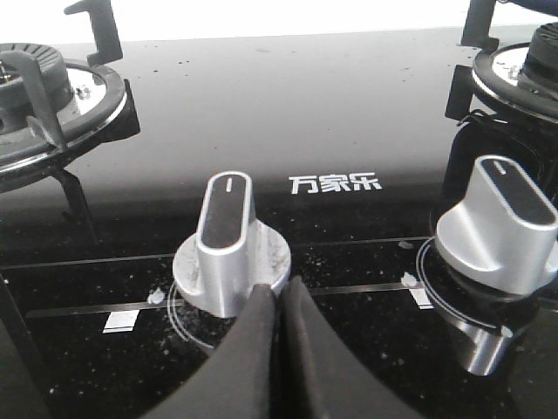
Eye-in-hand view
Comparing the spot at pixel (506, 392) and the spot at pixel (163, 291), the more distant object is the spot at pixel (163, 291).
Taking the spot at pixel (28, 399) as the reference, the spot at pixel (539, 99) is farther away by 0.146 m.
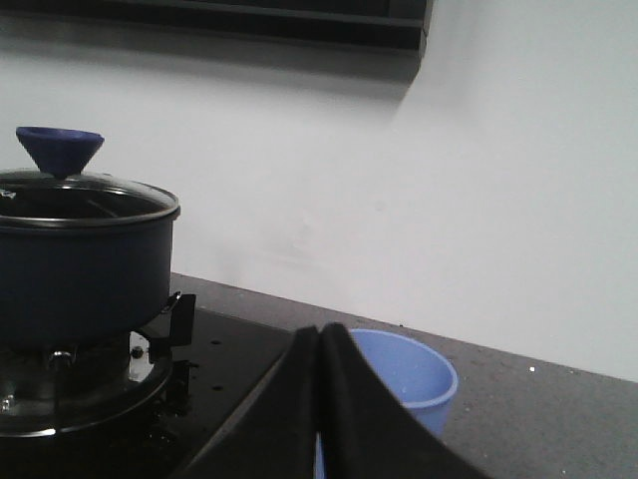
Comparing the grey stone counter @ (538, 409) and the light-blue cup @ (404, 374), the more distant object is the grey stone counter.
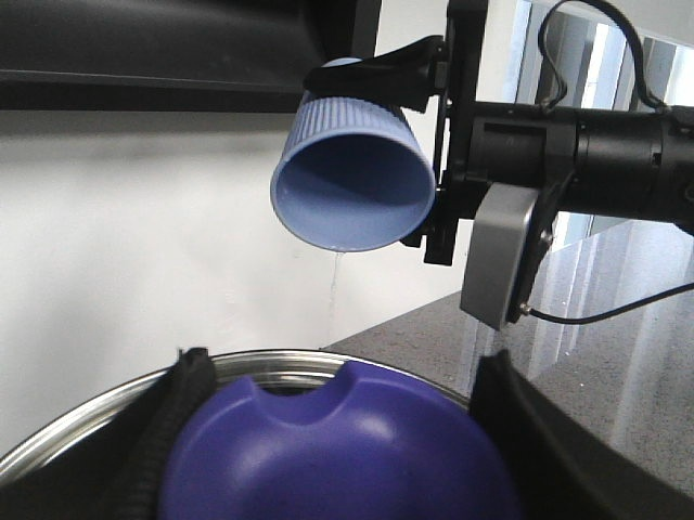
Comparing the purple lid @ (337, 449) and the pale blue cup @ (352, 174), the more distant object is the pale blue cup.
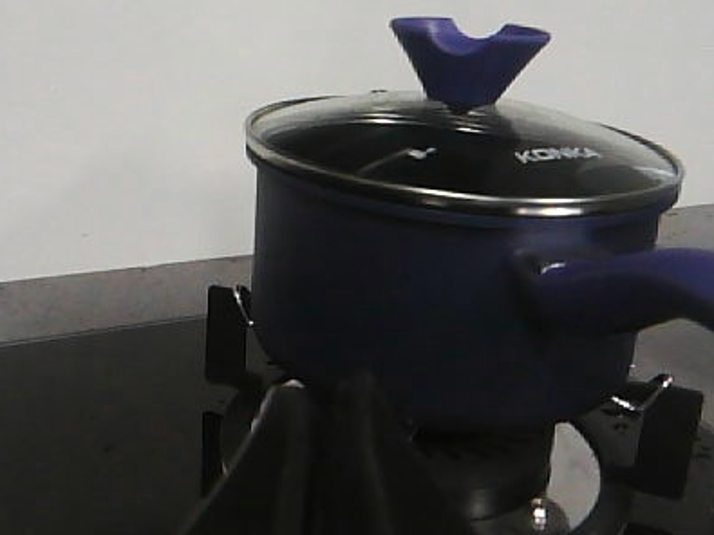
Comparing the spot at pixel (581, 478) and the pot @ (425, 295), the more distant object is the spot at pixel (581, 478).
